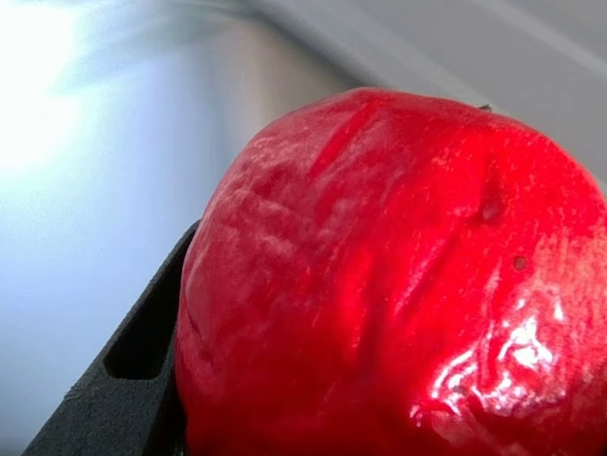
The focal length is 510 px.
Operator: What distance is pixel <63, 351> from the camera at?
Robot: 633 mm or so.
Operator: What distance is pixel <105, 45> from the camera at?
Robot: 437 mm or so.
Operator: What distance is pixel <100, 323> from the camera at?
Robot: 621 mm or so.
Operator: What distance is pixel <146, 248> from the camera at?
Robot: 550 mm or so.
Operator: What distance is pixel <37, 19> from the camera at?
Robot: 413 mm or so.
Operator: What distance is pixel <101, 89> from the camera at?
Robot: 441 mm or so.
